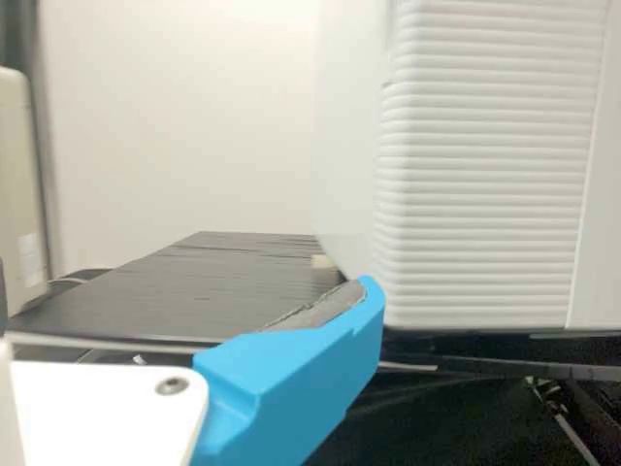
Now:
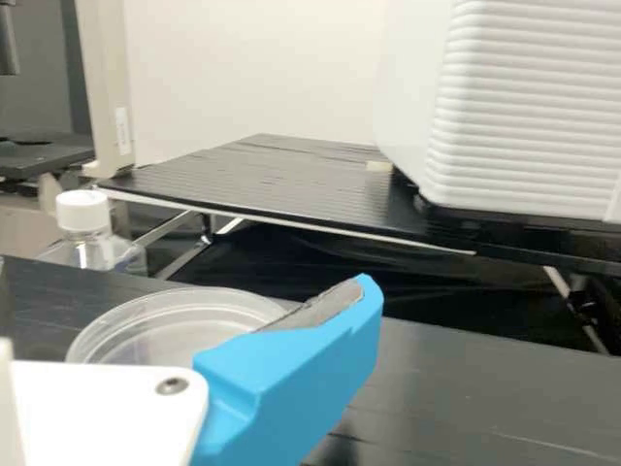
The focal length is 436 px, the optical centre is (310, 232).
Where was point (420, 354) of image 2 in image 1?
out of view
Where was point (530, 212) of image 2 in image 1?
[488, 326]
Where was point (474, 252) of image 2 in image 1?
[436, 367]
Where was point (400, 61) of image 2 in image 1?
[332, 164]
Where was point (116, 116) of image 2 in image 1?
[21, 245]
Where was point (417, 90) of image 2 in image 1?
[352, 197]
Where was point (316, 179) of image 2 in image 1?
[259, 286]
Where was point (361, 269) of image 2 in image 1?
hidden
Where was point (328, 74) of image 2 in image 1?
[266, 168]
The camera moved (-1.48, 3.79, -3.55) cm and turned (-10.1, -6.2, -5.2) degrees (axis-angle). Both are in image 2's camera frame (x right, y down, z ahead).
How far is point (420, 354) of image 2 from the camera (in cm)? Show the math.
In image 1: out of view, so can't triangulate
Depth: about 22.1 cm
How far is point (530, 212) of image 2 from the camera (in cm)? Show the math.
In image 1: (488, 326)
Lens distortion: small
Corrected for the turn = (488, 326) rotated by (10.1, 6.2, 5.2) degrees = (534, 269)
Parallax in y = 269 - 212 = 57 px
Pixels from centre = 269 - 232 = 37 px
Depth = (focal length * move down - pixels from centre * move ahead) / parallax = (436 * 3.79 - 37 * (-3.55)) / 57 = (1652.44 - (-131.35)) / 57 = 1783.79 / 57 = 31.3 cm
